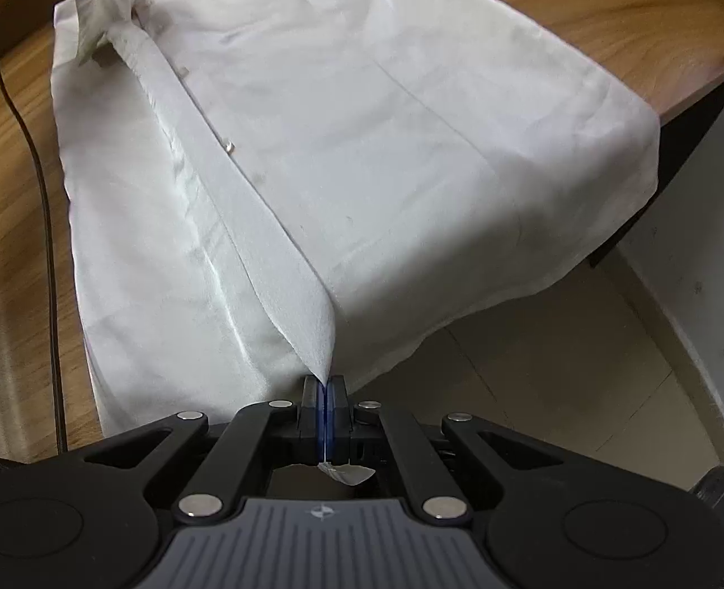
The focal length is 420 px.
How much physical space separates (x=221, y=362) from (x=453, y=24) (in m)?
0.272

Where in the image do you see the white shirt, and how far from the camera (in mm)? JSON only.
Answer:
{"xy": [336, 133], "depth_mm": 222}

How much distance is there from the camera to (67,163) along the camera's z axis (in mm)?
228

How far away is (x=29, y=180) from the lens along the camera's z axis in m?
0.232

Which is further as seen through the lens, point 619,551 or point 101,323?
point 101,323

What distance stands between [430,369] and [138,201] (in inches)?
32.08

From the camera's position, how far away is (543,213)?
21.4 centimetres

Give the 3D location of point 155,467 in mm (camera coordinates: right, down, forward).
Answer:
(-36, 31, 62)

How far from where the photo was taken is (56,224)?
21.3cm

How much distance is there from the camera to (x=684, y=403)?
2.802 ft

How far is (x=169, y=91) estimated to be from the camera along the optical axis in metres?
0.245

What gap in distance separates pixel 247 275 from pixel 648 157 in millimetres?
280

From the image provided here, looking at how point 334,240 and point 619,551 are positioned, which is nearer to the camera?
point 619,551

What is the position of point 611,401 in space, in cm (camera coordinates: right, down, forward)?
(62.6, 26.6, 88.5)

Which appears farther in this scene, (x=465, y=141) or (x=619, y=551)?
(x=465, y=141)

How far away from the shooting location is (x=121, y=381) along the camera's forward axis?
0.172m

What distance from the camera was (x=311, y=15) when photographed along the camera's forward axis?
0.271m

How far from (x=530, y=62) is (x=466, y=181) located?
0.119 m
